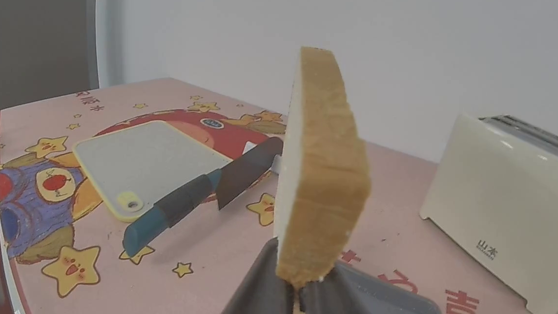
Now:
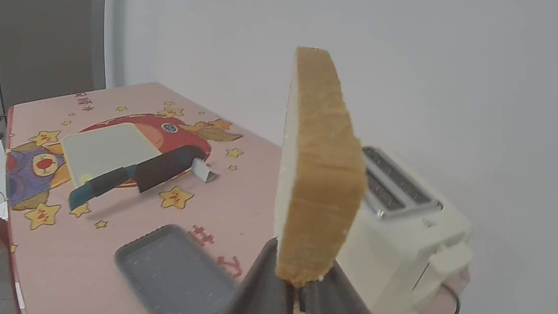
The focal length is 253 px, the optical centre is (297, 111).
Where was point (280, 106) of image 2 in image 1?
[352, 87]
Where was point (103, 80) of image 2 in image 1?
[96, 85]
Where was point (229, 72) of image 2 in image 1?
[279, 54]
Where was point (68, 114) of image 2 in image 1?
[73, 115]
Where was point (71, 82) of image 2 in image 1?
[64, 85]
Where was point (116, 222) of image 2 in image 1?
[205, 261]
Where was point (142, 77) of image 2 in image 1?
[148, 73]
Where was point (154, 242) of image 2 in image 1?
hidden
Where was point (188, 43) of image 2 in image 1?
[216, 26]
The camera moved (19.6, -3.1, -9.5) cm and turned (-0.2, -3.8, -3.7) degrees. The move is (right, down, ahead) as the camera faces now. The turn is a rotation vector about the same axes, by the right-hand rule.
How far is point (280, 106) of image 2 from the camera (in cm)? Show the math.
Match in image 1: (352, 87)
Lens distortion: small
With the camera's turn undone = (352, 87) rotated by (0.2, 3.8, 3.7) degrees = (371, 90)
Shift in x = 371 - 280 = 91 px
Pixels from centre = 371 - 297 = 74 px
Depth = (focal length × move right - pixels from centre × move ahead) / shift = (253 × 19.6 - 74 × (-9.5)) / 91 = (4958.8 - (-703)) / 91 = 5661.8 / 91 = 62.2 cm
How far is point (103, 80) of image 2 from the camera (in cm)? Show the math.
Match in image 1: (96, 85)
Lens distortion: too large to triangulate
Depth by eye ≈ 142.9 cm
